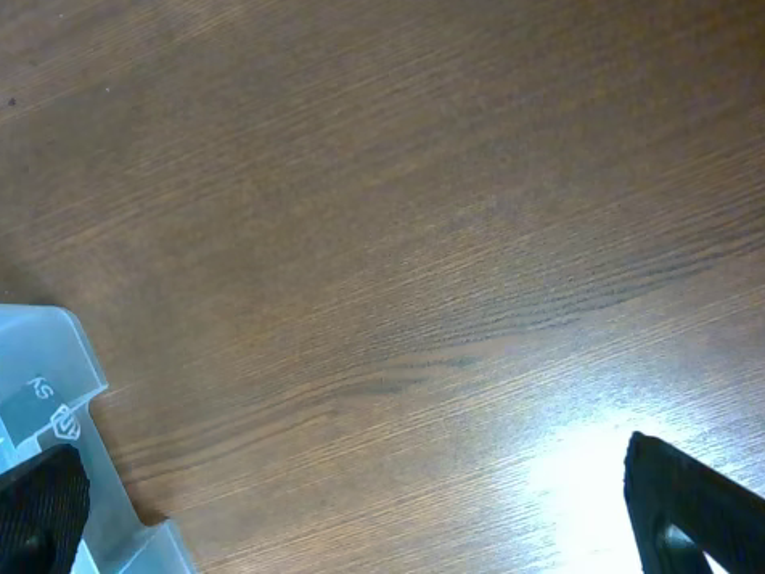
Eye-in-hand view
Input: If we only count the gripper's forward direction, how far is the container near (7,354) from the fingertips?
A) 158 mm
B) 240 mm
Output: A) 158 mm
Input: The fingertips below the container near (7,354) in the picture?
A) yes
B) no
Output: A) yes
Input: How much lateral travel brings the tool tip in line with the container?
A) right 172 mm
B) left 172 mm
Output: B) left 172 mm
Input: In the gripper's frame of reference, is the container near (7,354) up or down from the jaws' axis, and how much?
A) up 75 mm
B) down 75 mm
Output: B) down 75 mm
